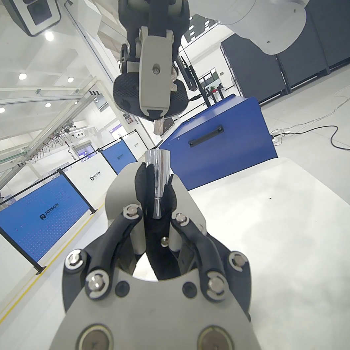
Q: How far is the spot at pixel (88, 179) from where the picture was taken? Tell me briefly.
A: I'd estimate 3.63 m.
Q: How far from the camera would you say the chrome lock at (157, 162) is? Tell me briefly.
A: It's about 0.12 m away.
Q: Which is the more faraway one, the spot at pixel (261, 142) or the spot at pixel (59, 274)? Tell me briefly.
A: Farther: the spot at pixel (59, 274)
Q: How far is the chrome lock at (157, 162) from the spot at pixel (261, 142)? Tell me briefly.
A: That's roughly 0.61 m.
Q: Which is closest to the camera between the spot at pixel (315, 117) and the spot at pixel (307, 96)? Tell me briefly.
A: the spot at pixel (315, 117)
